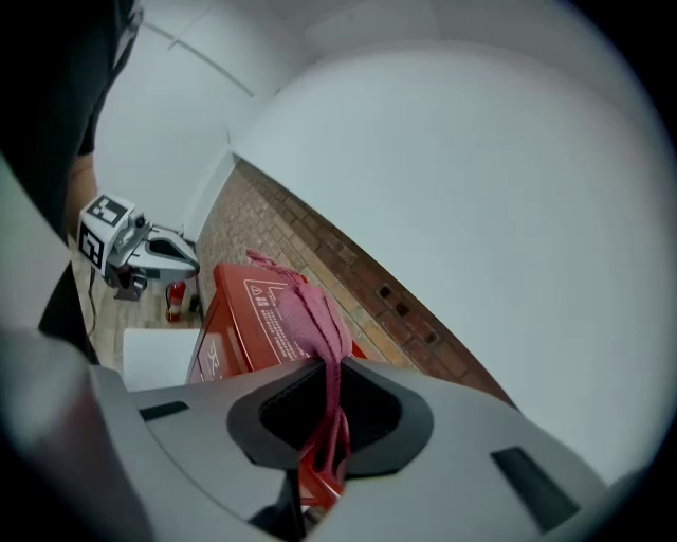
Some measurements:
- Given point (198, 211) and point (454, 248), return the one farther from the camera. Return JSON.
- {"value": "point (198, 211)"}
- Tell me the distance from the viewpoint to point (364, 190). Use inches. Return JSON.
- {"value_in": 16.6}
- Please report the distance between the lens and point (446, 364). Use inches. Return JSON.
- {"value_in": 14.3}
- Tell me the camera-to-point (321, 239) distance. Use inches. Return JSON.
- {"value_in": 26.0}
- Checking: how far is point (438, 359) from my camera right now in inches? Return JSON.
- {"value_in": 14.9}
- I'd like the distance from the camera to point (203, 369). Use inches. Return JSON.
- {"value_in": 9.3}
